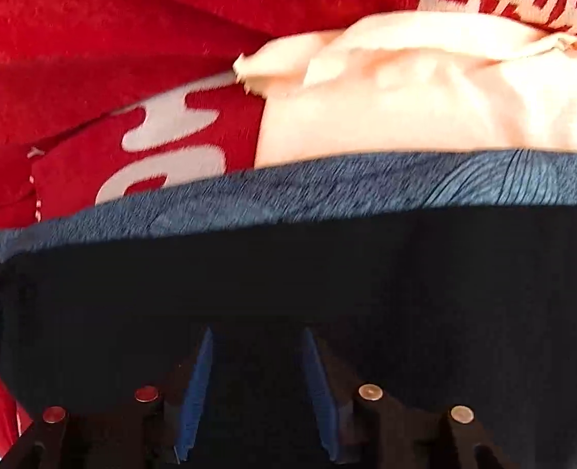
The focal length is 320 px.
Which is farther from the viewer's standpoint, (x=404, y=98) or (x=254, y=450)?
(x=404, y=98)

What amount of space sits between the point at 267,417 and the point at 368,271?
0.256 feet

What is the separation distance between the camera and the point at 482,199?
12.8cm

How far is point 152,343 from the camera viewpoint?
0.155 meters

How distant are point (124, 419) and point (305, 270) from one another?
99 mm

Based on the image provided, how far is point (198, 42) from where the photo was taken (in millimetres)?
204

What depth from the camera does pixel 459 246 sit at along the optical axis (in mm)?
124

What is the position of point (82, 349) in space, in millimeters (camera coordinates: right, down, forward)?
(-138, 77, 170)

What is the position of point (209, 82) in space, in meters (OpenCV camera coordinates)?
(-0.063, -0.127, 0.235)

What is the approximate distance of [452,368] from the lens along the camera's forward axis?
0.352ft

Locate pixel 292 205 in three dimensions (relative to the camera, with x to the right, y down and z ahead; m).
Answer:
(0.002, -0.014, 0.156)

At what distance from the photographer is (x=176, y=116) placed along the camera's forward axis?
0.234 metres

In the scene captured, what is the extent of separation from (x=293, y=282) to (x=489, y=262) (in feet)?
0.296

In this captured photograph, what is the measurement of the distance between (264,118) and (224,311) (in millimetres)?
127

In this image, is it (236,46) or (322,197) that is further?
(236,46)

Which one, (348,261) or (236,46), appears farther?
(236,46)

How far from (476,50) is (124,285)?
0.939 ft

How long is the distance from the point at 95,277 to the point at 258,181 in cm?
13.3

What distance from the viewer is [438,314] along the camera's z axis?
0.117 metres

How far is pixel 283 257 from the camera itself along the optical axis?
0.149 m

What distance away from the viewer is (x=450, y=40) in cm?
16.5
